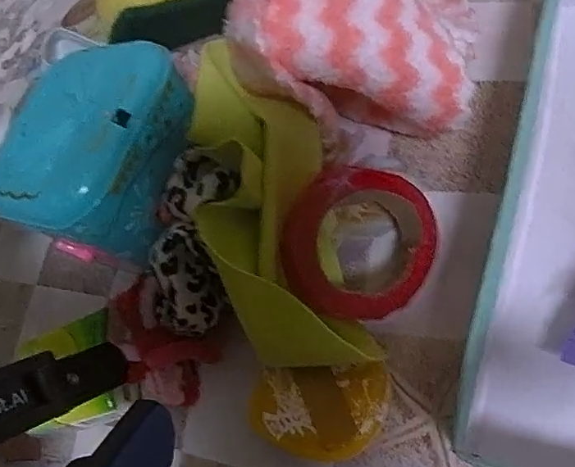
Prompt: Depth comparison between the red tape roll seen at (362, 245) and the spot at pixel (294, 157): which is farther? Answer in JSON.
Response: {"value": "red tape roll seen at (362, 245)"}

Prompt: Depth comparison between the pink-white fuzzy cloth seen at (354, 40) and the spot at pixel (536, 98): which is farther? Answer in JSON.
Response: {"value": "spot at pixel (536, 98)"}

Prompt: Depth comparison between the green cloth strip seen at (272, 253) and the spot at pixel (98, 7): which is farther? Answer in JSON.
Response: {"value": "spot at pixel (98, 7)"}

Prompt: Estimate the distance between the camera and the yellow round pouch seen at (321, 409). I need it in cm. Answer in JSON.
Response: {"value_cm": 16.5}

